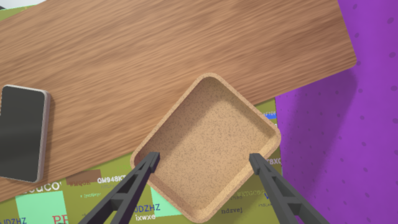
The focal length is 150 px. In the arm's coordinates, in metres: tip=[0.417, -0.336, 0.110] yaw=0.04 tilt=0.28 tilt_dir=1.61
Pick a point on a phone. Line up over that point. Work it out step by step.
Phone: pixel (23, 132)
Where the gripper would land: (203, 127)
Offset right in the image ≈ -0.266 m
Offset up in the image ≈ -0.009 m
Image right, in the arm's axes = (cos(yaw), sin(yaw)) = (cos(0.04), sin(0.04)) = (0.999, 0.040)
Image up, in the arm's axes = (-sin(yaw), cos(yaw)) = (-0.040, 0.999)
Move = offset right × image right + offset up × image up = -0.266 × (0.999, 0.040) + (-0.009) × (-0.040, 0.999) = (-0.265, -0.020) m
Goal = tip + move = (0.417, -0.336) + (-0.265, -0.020) = (0.152, -0.356) m
Distance to move = √((-0.265)² + (-0.020)²) = 0.266 m
Lined up before moving (within 0.02 m)? 0.266 ≥ 0.02, so no
